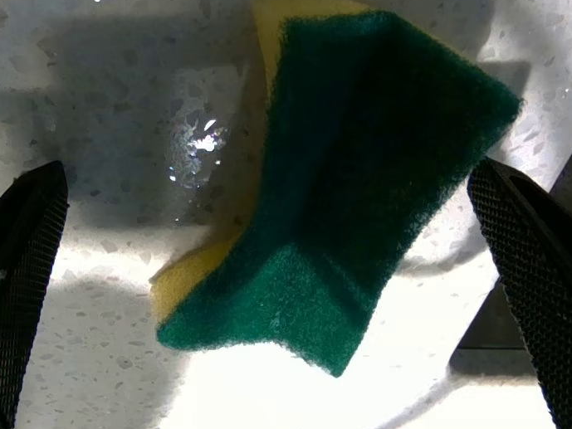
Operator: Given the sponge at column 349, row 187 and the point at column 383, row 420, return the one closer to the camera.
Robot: the sponge at column 349, row 187
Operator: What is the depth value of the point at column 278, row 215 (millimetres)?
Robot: ~118 millimetres
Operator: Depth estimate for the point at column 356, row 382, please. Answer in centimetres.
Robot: ~20.2 centimetres
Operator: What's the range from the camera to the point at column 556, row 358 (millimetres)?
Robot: ~94 millimetres
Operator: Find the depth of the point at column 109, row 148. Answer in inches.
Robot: ~4.9 inches
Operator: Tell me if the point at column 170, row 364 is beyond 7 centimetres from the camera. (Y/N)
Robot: Y
